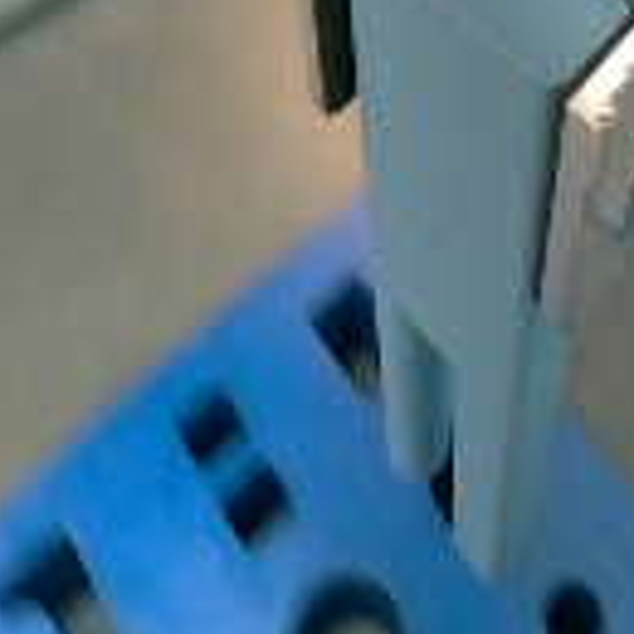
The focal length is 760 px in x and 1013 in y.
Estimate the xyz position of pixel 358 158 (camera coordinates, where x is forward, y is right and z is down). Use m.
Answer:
(0.436, 0.025, -0.068)

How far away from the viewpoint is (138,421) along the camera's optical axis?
0.33 metres

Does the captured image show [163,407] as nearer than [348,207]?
Yes

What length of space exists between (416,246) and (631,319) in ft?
0.86

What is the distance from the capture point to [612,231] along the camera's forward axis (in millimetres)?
114

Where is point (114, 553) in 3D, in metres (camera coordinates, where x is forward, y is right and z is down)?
(0.305, -0.077, 0.069)

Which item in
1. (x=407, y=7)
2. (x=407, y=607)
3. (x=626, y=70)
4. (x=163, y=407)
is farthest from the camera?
(x=163, y=407)

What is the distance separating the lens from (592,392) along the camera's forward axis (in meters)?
0.36

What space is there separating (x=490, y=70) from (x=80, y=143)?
388 mm

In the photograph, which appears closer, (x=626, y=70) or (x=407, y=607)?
(x=626, y=70)

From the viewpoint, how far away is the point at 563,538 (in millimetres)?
284

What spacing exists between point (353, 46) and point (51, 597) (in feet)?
0.82

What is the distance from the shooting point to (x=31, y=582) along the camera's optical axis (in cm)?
31.6

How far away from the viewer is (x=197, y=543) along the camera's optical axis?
302 mm

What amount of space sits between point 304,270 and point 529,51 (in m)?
0.24

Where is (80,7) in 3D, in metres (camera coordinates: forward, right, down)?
(0.512, -0.150, -0.150)

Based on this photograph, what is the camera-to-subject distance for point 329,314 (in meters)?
0.35

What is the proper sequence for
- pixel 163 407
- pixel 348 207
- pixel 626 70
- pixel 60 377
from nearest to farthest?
pixel 626 70 → pixel 163 407 → pixel 348 207 → pixel 60 377

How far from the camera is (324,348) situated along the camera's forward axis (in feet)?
1.09

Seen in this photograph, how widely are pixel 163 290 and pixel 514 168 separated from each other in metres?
0.31

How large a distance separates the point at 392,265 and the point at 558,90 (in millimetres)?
70

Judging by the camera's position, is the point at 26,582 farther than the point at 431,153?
Yes

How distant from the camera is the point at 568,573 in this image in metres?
0.28
